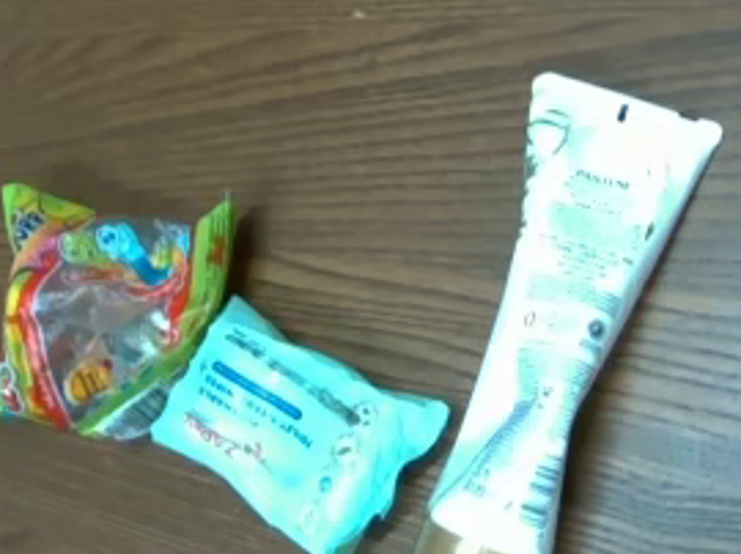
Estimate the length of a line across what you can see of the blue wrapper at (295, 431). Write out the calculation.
Actual size ≈ 10.8 cm
Opposite edges: (193, 362), (390, 496)
Size in the image = √((390 − 193)² + (496 − 362)²) = 238 px
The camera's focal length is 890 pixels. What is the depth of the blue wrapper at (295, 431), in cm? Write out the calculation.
Depth = focal length × actual size / size in the image = 890 × 10.8 / 238 = 40.4 cm
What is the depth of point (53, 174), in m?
0.530
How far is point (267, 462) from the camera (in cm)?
37.7
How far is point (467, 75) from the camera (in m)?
0.419
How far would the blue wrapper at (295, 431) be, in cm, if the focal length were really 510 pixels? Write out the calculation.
Depth = focal length × actual size / size in the image = 510 × 10.8 / 238 = 23.1 cm
